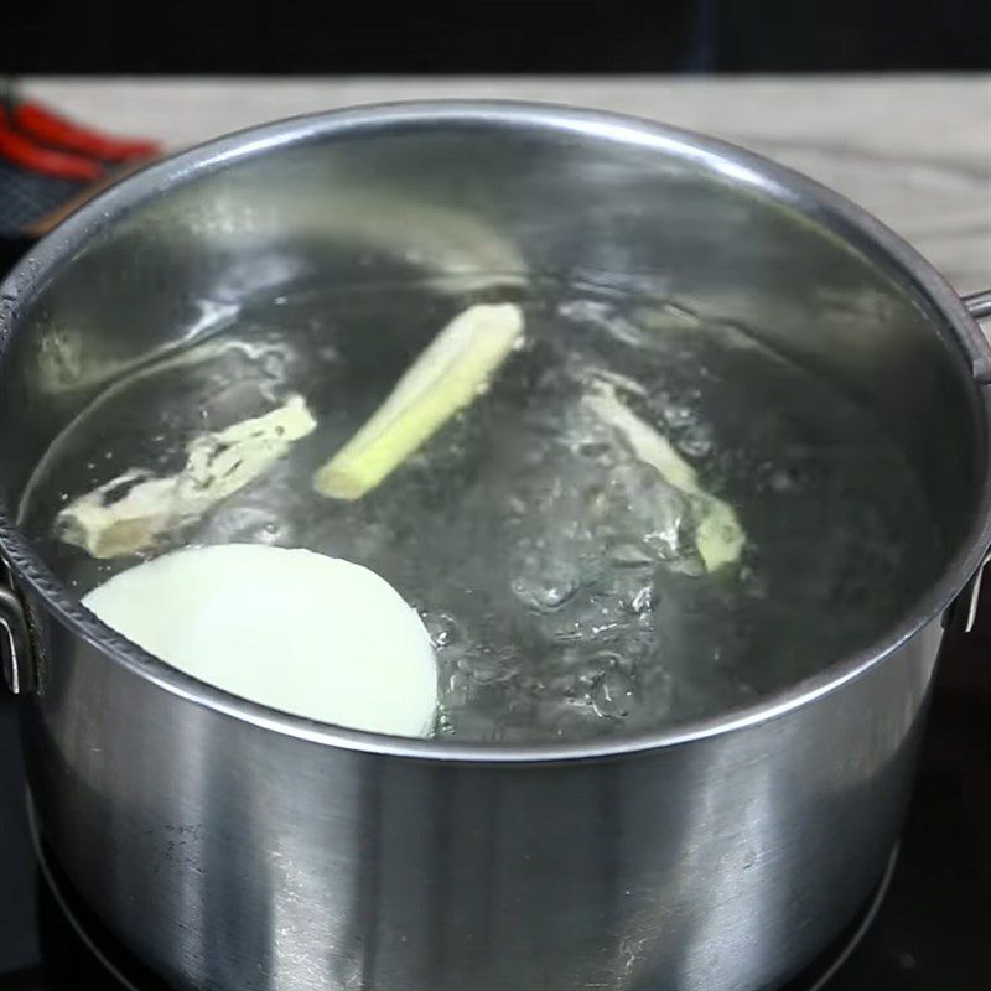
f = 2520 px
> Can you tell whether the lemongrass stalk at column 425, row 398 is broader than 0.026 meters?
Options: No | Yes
No
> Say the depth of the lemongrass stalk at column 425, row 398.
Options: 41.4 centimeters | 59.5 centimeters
59.5 centimeters
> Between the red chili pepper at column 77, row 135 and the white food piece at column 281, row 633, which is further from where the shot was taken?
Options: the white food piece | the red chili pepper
the red chili pepper
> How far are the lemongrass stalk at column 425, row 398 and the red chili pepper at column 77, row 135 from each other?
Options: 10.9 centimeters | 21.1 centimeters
21.1 centimeters
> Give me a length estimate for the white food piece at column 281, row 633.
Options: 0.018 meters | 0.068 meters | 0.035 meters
0.068 meters
